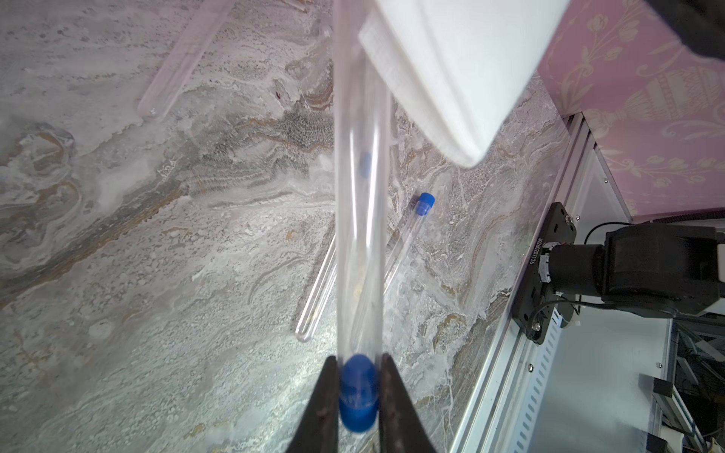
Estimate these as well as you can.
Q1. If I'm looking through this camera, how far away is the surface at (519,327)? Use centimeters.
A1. It's 33.9 cm away.

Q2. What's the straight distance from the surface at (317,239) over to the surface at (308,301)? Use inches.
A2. I get 1.9 in.

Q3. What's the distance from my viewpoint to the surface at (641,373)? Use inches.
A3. 20.6 in, roughly.

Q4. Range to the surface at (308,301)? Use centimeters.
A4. 20.4 cm from the camera.

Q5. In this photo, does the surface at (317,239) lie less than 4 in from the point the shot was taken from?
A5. No

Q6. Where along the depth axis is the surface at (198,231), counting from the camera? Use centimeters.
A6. Roughly 17.3 cm.

